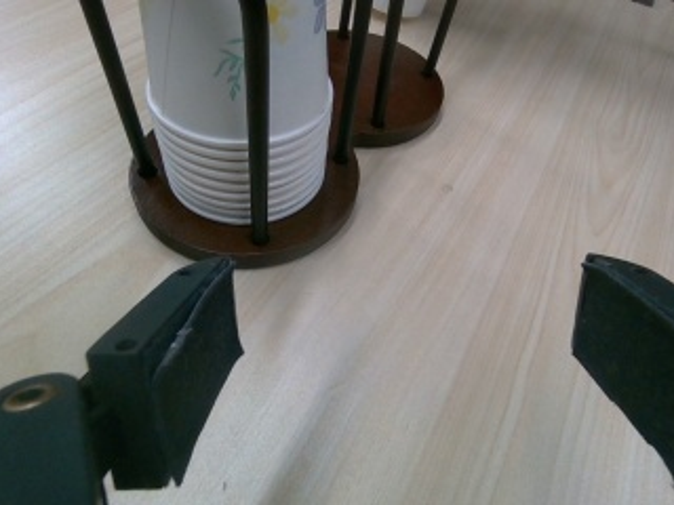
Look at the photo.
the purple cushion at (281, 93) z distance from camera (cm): not in this picture
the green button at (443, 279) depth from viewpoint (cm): no green button in this image
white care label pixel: no white care label visible
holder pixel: (232, 238)
